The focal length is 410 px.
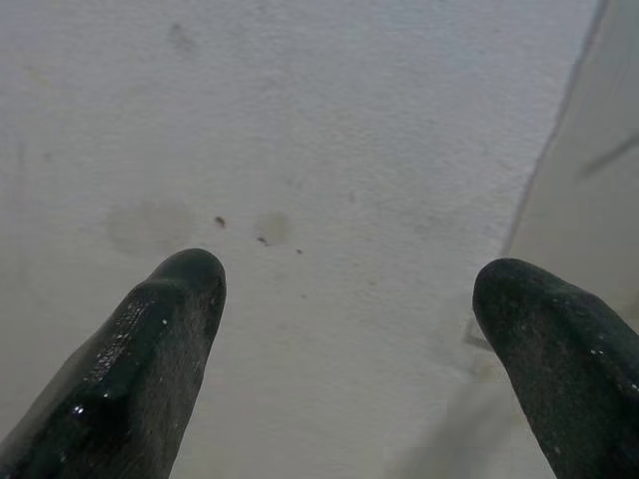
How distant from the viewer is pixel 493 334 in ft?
0.313

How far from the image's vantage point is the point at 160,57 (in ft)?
0.836

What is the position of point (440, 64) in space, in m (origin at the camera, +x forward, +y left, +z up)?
(0.215, -0.060, 0.093)

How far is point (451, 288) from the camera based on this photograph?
0.814 feet

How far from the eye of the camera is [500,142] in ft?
0.713

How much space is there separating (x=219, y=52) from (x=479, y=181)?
0.172 meters

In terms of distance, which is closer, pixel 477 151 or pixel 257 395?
pixel 477 151

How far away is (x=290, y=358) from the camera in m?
0.296

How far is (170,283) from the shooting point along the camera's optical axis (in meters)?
0.078

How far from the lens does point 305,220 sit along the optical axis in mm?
260

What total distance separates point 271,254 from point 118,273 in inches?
5.22

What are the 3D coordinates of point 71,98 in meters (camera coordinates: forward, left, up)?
(0.281, 0.179, 0.099)

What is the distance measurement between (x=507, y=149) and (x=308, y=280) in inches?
5.69

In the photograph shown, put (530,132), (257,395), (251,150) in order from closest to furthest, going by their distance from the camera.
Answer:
(530,132) < (251,150) < (257,395)

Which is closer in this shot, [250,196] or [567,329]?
[567,329]

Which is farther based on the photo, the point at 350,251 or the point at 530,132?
the point at 350,251

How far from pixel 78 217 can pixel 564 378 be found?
33.7 centimetres

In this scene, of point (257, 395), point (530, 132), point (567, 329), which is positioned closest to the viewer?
point (567, 329)

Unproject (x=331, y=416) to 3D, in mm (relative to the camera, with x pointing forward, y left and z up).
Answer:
(302, -4, -132)

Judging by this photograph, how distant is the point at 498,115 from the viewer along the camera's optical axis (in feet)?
0.702

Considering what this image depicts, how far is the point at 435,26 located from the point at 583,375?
0.197m

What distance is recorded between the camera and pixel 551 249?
22.5cm

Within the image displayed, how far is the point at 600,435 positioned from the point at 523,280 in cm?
3.2
